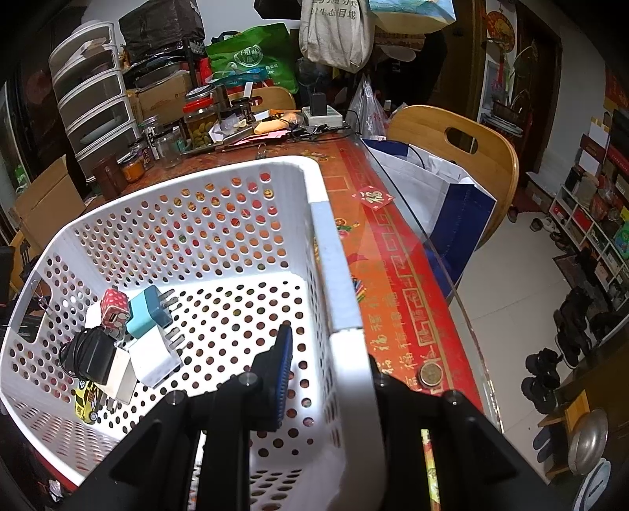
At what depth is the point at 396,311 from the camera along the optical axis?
21.7 centimetres

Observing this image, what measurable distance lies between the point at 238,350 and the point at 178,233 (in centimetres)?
12.0

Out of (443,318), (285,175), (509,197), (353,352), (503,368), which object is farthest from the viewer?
(503,368)

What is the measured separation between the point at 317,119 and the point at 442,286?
1.800 feet

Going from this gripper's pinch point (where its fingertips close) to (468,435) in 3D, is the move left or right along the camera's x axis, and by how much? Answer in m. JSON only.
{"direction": "right", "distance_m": 0.047}

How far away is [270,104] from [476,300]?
135.5 centimetres

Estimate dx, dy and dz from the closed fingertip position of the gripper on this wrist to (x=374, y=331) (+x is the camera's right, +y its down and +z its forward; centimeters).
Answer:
(5.5, 1.7, 7.6)

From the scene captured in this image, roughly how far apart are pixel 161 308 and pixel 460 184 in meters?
0.509

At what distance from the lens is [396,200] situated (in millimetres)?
337

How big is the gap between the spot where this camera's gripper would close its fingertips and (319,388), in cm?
6.5

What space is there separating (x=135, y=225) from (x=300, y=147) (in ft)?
1.374

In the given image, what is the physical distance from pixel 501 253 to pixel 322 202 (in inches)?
66.64

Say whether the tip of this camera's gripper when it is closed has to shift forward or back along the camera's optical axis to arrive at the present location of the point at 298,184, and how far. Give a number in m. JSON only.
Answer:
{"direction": "forward", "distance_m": 0.034}

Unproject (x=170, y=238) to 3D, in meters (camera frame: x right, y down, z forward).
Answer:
(-0.135, -0.031, 0.202)

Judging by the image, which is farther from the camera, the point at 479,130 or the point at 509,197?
the point at 479,130

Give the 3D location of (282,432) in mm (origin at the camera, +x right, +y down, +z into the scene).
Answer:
(-21, 116, 145)

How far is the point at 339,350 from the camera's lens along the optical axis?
0.237 feet

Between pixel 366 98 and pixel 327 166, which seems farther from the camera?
pixel 366 98

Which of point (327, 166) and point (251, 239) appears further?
point (327, 166)

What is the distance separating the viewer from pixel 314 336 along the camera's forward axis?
0.195m

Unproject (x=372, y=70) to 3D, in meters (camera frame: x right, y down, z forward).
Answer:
(0.213, -0.704, 0.609)

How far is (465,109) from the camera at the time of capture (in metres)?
1.272

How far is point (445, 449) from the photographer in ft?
0.171

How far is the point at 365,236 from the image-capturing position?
28.8 cm

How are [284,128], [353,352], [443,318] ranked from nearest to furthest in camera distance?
[353,352]
[443,318]
[284,128]

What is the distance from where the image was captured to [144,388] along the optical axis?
16.6 cm

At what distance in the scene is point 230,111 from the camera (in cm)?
54.5
